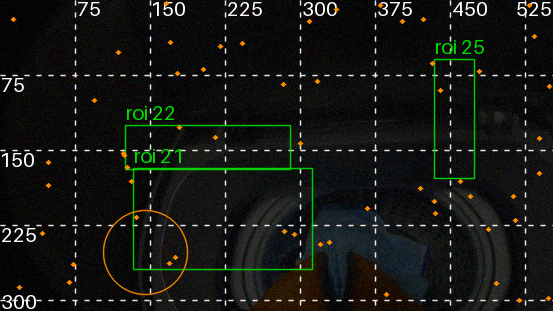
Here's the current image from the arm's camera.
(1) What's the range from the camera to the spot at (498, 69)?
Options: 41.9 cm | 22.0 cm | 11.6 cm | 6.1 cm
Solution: 11.6 cm
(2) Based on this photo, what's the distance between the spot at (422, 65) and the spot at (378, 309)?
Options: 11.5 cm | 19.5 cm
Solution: 19.5 cm
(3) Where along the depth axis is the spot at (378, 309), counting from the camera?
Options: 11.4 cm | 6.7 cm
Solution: 6.7 cm
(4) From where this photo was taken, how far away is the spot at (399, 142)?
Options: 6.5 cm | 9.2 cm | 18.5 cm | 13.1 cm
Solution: 13.1 cm
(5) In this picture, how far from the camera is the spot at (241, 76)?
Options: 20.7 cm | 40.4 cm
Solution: 20.7 cm
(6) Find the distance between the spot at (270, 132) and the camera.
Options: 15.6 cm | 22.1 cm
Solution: 22.1 cm
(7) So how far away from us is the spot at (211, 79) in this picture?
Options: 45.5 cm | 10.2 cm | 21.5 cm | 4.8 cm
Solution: 21.5 cm
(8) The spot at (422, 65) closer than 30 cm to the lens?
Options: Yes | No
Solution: Yes
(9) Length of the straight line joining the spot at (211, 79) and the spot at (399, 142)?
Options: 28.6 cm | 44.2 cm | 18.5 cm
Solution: 18.5 cm
